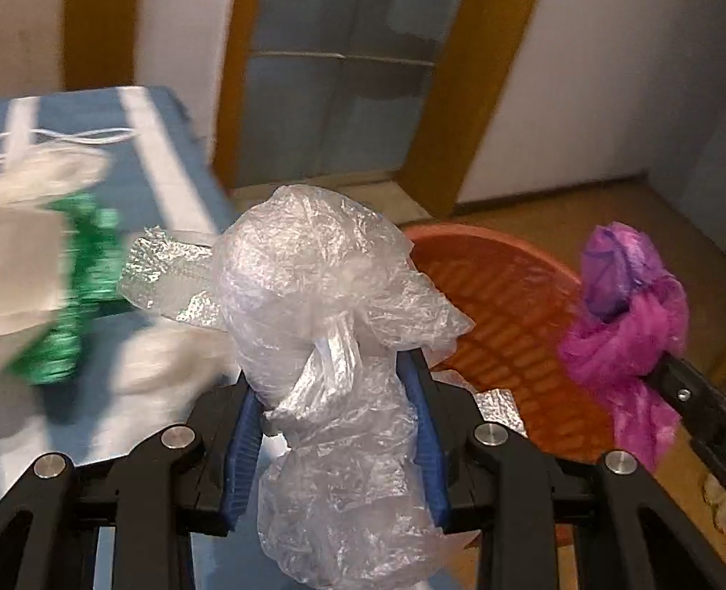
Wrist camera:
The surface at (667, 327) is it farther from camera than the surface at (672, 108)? nope
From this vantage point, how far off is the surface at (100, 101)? 364 millimetres
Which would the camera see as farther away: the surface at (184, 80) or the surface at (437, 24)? the surface at (437, 24)
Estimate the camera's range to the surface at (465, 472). 74 millimetres
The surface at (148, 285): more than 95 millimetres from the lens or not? yep
